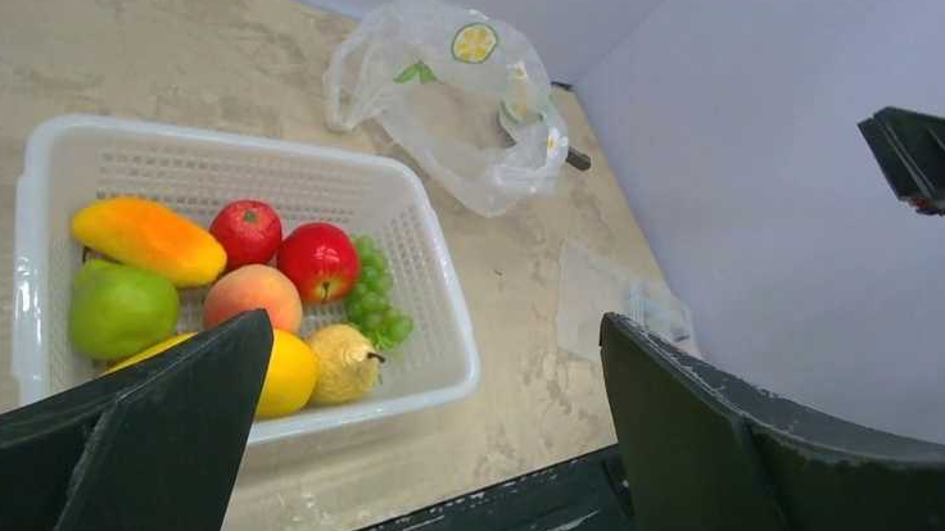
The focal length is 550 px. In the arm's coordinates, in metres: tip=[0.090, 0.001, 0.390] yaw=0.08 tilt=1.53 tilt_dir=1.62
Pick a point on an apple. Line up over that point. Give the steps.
Apple: pixel (317, 261)
Where the gripper would land: below the picture
Error right in the picture ~ 0.054 m
Error up in the picture ~ 0.225 m
Picture right, in the arm's axes = (cos(yaw), sin(yaw)) = (cos(0.08), sin(0.08)) = (0.997, 0.080)
Picture up, in the arm's axes = (-sin(yaw), cos(yaw)) = (-0.080, 0.997)
Move = error right * picture right + error up * picture up = 0.054 * (0.997, 0.080) + 0.225 * (-0.080, 0.997) = (0.036, 0.229) m
Target = tip + move = (0.090, 0.001) + (0.036, 0.229) = (0.126, 0.230) m
Length of the move = sqrt(0.036**2 + 0.229**2) = 0.232 m
Lined up to begin with (within 0.02 m)? 0.232 >= 0.02, so no
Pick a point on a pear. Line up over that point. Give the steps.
Pear: pixel (344, 363)
Where the gripper would land: below the picture
Error right in the picture ~ 0.092 m
Error up in the picture ~ 0.131 m
Picture right, in the arm's axes = (cos(yaw), sin(yaw)) = (cos(0.08), sin(0.08)) = (0.997, 0.080)
Picture up, in the arm's axes = (-sin(yaw), cos(yaw)) = (-0.080, 0.997)
Move = error right * picture right + error up * picture up = 0.092 * (0.997, 0.080) + 0.131 * (-0.080, 0.997) = (0.081, 0.138) m
Target = tip + move = (0.090, 0.001) + (0.081, 0.138) = (0.171, 0.139) m
Length of the move = sqrt(0.081**2 + 0.138**2) = 0.160 m
Lined up to begin with (within 0.02 m)? 0.160 >= 0.02, so no
